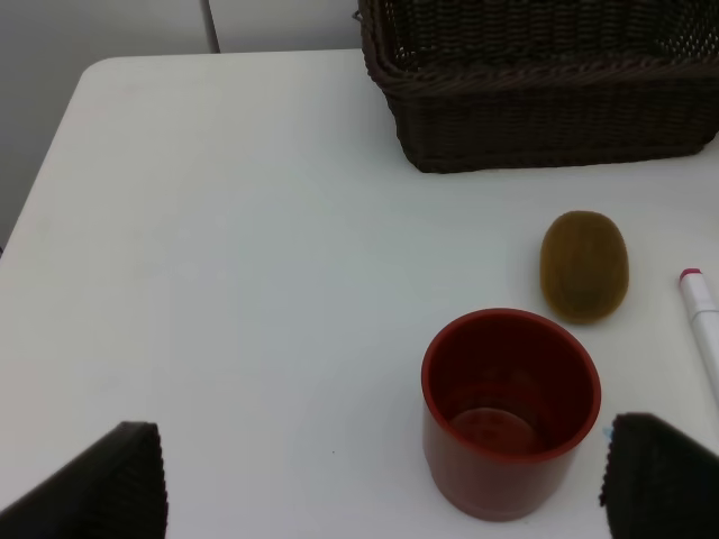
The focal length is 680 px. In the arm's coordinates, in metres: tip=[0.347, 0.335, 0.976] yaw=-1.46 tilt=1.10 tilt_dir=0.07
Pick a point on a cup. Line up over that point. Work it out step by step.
Cup: pixel (511, 410)
Where the gripper would land: below the image
Gap right in the image ≈ 0.100 m
Gap up in the image ≈ 0.137 m
Image right, in the arm's axes = (cos(yaw), sin(yaw)) = (cos(-1.46), sin(-1.46)) = (0.111, -0.994)
Image up, in the arm's axes = (-sin(yaw), cos(yaw)) = (0.994, 0.111)
Move = gap right × image right + gap up × image up = 0.100 × (0.111, -0.994) + 0.137 × (0.994, 0.111) = (0.147, -0.084) m
Goal = tip + move = (0.347, 0.335) + (0.147, -0.084) = (0.494, 0.251) m
Distance to move = √(0.147² + (-0.084)²) = 0.169 m
Lined up before moving (within 0.02 m)? 0.169 ≥ 0.02, so no
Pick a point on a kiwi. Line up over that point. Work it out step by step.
Kiwi: pixel (583, 266)
Where the gripper would land: below the image
Gap right in the image ≈ 0.154 m
Gap up in the image ≈ 0.226 m
Image right, in the arm's axes = (cos(yaw), sin(yaw)) = (cos(-1.46), sin(-1.46)) = (0.111, -0.994)
Image up, in the arm's axes = (-sin(yaw), cos(yaw)) = (0.994, 0.111)
Move = gap right × image right + gap up × image up = 0.154 × (0.111, -0.994) + 0.226 × (0.994, 0.111) = (0.242, -0.128) m
Goal = tip + move = (0.347, 0.335) + (0.242, -0.128) = (0.589, 0.207) m
Distance to move = √(0.242² + (-0.128)²) = 0.274 m
Lined up before moving (within 0.02 m)? 0.274 ≥ 0.02, so no
